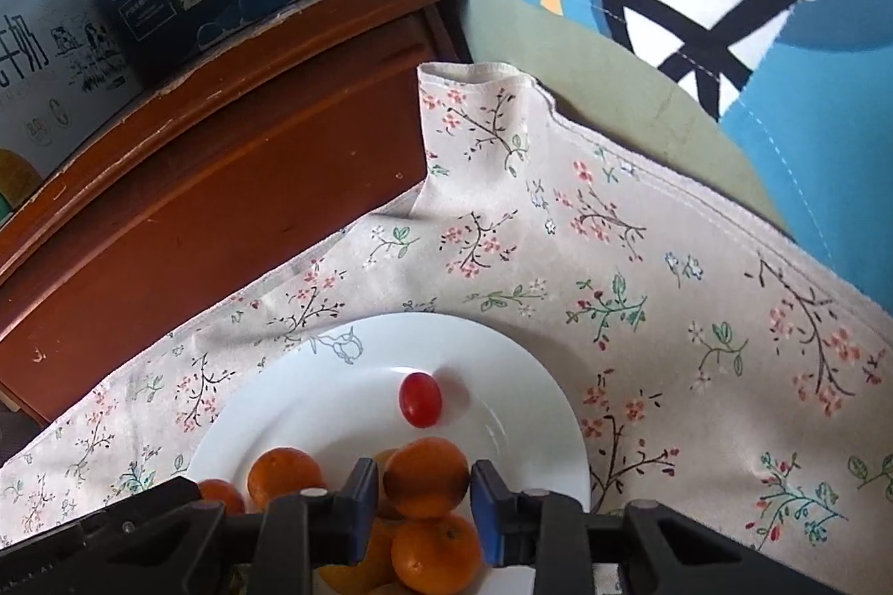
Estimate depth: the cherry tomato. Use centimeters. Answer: Its depth is about 21.9 centimetres.
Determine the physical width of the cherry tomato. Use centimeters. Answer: It's about 2.0 centimetres across.
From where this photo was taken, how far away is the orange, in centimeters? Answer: It's 13.0 centimetres away.
